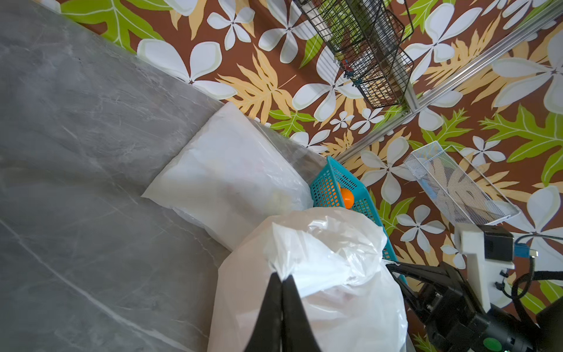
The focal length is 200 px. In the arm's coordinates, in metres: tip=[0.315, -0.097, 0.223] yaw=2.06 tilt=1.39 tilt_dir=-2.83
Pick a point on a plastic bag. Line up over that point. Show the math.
Plastic bag: at (229, 182)
Spot straight below the gripper: (135, 350)
Offset right in the image ≈ 0.043 m
Offset up in the image ≈ 0.240 m
Image right, in the arm's axes = (cos(yaw), sin(yaw)) = (cos(2.06), sin(2.06)) = (-0.470, 0.883)
Image up, in the arm's axes = (-sin(yaw), cos(yaw)) = (-0.883, -0.470)
Move = offset right * image right + offset up * image up = 0.043 * (-0.470, 0.883) + 0.240 * (-0.883, -0.470) = (-0.232, -0.075) m
Goal = tip + move = (0.315, -0.097) + (-0.232, -0.075) = (0.083, -0.172) m
Distance to move = sqrt((-0.232)^2 + (-0.075)^2) = 0.244 m
Lined up before the move (within 0.02 m)? 0.244 >= 0.02, so no
